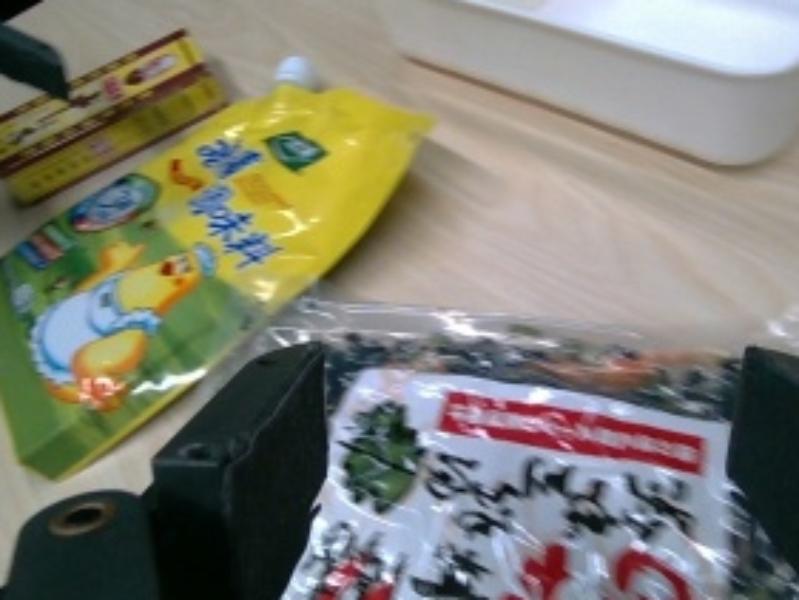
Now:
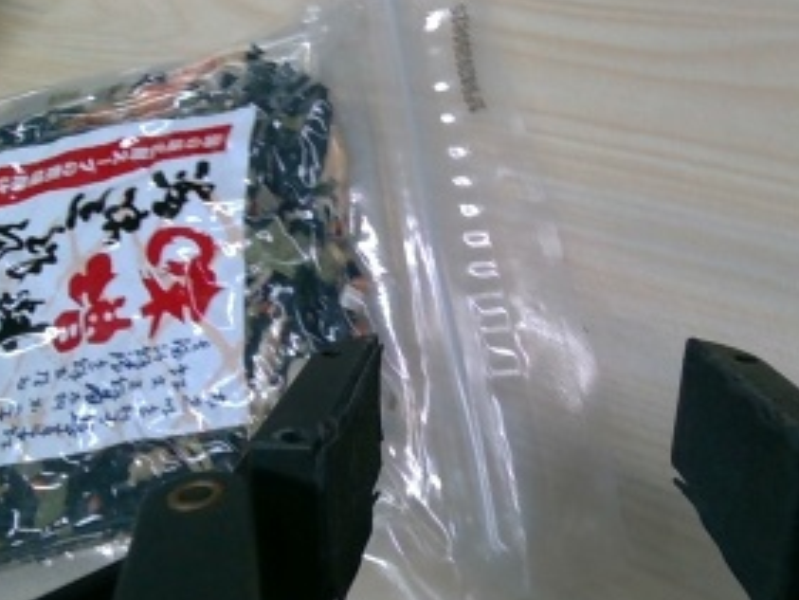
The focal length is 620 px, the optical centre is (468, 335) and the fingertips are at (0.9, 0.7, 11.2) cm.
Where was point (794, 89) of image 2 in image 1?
out of view
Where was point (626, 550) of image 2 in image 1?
out of view
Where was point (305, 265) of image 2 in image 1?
out of view
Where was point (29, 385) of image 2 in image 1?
out of view
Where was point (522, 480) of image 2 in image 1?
out of view
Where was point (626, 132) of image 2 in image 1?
out of view
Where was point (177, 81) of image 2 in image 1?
[648, 363]
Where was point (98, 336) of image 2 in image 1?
out of view
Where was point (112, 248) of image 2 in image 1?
[572, 544]
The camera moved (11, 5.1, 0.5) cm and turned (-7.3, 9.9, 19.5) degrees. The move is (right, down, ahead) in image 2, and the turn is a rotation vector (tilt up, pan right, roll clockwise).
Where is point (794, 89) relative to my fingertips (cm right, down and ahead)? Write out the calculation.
In image 1: out of view, so can't triangulate
Depth ≈ 15.9 cm
Right of the camera = (x − centre x) × depth ÷ focal length = (794 − 468) × 15.9 ÷ 620 = 8.4 cm
Down from the camera = (y − centre y) × depth ÷ focal length = (89 − 335) × 15.9 ÷ 620 = -6.3 cm
Offset = (right, down, depth) − fingertips = (8.4, -6.3, 15.9) − (0.9, 0.7, 11.2) = (7.5, -7.0, 4.7) cm
Would closing now pinch that exact spot? no
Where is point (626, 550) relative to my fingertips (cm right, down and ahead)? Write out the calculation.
In image 1: out of view, so can't triangulate
Depth ≈ 12.9 cm
Right of the camera = (x − centre x) × depth ÷ focal length = (626 − 468) × 12.9 ÷ 620 = 3.3 cm
Down from the camera = (y − centre y) × depth ÷ focal length = (550 − 335) × 12.9 ÷ 620 = 4.5 cm
Offset = (right, down, depth) − fingertips = (3.3, 4.5, 12.9) − (0.9, 0.7, 11.2) = (2.4, 3.8, 1.7) cm
Would closing now pinch that exact spot? no
